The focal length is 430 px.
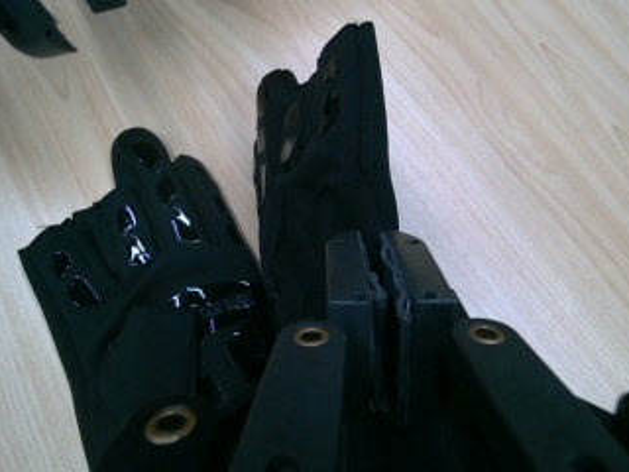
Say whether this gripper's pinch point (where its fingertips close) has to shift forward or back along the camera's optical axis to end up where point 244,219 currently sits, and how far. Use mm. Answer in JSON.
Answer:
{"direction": "forward", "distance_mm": 123}

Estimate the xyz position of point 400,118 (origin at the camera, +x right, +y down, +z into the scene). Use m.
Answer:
(0.053, -0.073, 0.264)

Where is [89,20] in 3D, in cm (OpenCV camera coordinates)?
(-14.1, -13.6, 27.4)

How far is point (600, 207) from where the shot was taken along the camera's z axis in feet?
0.82

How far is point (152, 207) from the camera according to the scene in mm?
220

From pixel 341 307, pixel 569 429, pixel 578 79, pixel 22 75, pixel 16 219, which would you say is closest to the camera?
pixel 569 429

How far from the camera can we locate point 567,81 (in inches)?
11.19

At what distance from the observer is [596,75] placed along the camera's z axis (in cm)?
28.8

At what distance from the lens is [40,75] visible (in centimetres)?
26.0

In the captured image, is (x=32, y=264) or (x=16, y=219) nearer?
(x=32, y=264)

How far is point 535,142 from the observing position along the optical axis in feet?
0.87

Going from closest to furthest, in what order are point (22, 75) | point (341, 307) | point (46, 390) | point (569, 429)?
1. point (569, 429)
2. point (341, 307)
3. point (46, 390)
4. point (22, 75)

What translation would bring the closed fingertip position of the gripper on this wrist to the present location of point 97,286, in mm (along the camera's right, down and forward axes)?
(-116, 17, 93)

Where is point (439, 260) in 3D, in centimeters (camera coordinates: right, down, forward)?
(6.9, 1.4, 23.3)

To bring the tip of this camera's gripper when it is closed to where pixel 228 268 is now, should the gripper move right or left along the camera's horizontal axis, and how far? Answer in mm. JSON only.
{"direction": "left", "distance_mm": 56}

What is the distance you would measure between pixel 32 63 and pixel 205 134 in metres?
0.12

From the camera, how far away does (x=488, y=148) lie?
0.26m

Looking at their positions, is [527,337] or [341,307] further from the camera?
[527,337]

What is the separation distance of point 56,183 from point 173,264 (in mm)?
86

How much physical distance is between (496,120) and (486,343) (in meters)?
0.24

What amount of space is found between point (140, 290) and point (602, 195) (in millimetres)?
270

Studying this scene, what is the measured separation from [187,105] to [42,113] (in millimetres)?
81

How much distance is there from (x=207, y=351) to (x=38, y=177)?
137 mm

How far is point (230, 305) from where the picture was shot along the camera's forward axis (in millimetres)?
206

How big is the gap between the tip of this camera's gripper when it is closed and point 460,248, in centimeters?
14.2

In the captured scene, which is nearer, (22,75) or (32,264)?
(32,264)

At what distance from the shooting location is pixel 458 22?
0.30m
